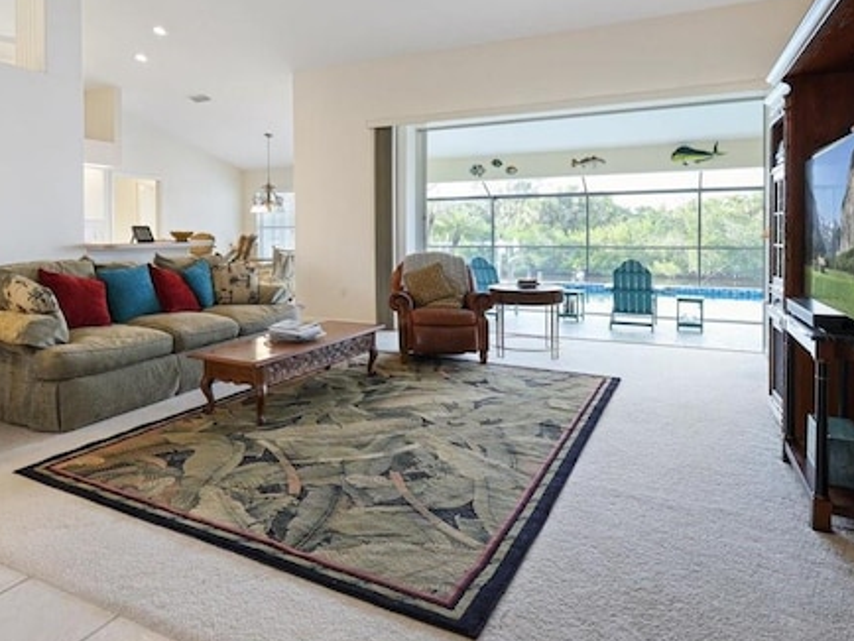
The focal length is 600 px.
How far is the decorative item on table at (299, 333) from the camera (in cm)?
400.0
